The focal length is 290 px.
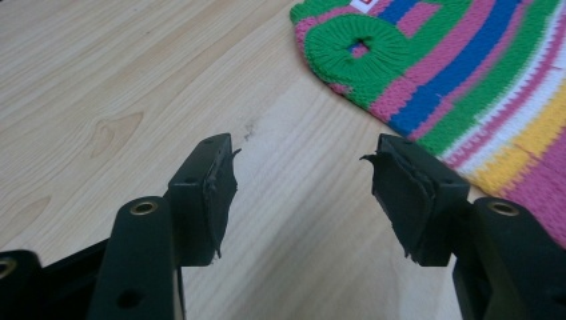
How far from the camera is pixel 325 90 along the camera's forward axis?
0.18 meters

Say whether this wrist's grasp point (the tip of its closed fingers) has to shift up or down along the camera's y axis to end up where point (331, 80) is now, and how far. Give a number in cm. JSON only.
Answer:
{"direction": "up", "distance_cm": 5.0}

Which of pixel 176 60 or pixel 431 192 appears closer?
pixel 431 192

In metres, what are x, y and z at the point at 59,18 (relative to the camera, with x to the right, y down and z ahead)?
(-0.168, -0.107, 0.215)

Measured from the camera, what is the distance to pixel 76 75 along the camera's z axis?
7.46 inches

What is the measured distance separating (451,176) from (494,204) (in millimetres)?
11

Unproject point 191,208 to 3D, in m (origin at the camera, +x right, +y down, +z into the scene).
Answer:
(-0.024, 0.013, 0.076)

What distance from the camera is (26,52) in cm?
19.9

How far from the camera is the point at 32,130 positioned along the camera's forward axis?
17.0 cm

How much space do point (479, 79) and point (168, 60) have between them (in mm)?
196

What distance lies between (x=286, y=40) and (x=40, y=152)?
16.4 cm

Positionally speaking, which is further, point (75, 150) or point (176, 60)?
point (176, 60)

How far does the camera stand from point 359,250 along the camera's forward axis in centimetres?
13.5

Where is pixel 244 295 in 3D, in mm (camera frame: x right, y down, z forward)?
(-17, 60, 128)

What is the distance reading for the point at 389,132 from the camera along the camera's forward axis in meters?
0.16

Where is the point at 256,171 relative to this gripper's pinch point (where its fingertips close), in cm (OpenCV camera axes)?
(-2.4, 0.4, 4.4)

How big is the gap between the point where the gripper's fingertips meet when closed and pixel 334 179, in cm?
4.5

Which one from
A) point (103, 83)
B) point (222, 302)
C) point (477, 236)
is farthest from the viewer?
point (103, 83)

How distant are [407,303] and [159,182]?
0.13 metres

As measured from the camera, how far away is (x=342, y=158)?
6.21 inches

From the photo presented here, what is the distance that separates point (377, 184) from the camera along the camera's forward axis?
0.11m

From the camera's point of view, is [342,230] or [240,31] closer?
[342,230]

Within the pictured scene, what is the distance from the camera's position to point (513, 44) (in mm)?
182

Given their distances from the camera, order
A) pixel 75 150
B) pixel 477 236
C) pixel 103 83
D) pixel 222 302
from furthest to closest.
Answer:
1. pixel 103 83
2. pixel 75 150
3. pixel 222 302
4. pixel 477 236

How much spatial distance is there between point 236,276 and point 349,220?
0.06 metres

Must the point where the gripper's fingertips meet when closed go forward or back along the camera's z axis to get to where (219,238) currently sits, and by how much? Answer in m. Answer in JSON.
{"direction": "back", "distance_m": 0.026}

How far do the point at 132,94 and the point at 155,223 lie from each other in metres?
0.14
